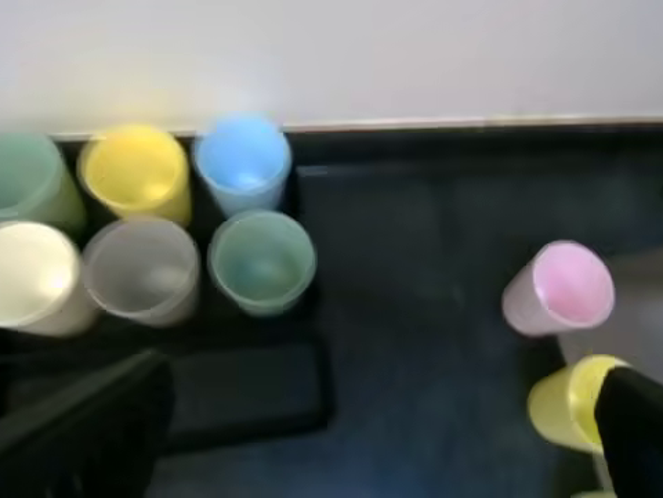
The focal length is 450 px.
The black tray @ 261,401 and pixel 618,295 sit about 0.389 meters from each other.
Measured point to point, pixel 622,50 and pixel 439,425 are 0.370 meters apart.
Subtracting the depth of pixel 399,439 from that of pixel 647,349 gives 0.067 meters.
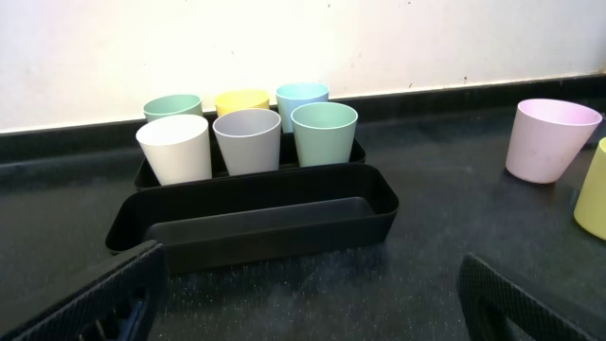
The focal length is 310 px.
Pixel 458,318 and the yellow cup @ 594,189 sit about 0.195 meters from each other.
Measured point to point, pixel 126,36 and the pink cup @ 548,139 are 0.528 meters apart.
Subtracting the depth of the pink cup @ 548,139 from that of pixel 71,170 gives 0.108 meters.
